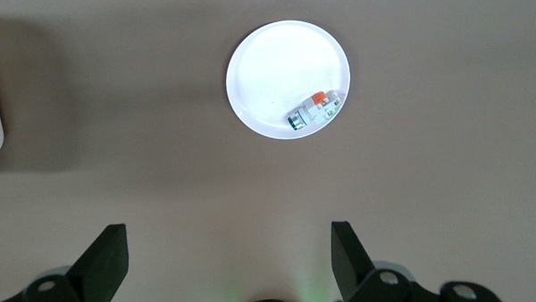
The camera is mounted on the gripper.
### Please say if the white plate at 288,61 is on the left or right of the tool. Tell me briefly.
Easy: right.

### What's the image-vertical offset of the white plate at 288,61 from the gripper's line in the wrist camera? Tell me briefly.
About 0.081 metres up.

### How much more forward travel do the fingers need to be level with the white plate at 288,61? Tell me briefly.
Close to 0.366 metres.

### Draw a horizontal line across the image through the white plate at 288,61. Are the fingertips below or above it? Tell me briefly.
In the image, the fingertips are below the white plate at 288,61.

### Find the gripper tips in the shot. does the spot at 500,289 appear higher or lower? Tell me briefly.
In the shot, the spot at 500,289 appears lower than the gripper tips.

